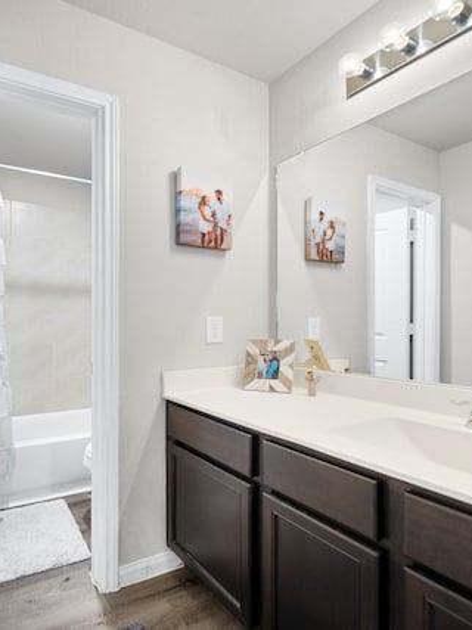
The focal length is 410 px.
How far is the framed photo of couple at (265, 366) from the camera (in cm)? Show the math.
Endpoints: (268, 339), (268, 392)
Physical size: about 24.9 cm
Apparent size = 392 - 339 = 53 px
Depth = focal length * physical size / apparent size = 410 * 24.9 / 53 = 192.6 cm
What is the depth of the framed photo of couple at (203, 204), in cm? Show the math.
Endpoints: (202, 173), (202, 248)
Physical size: about 35.1 cm
Apparent size = 248 - 173 = 75 px
Depth = focal length * physical size / apparent size = 410 * 35.1 / 75 = 191.9 cm
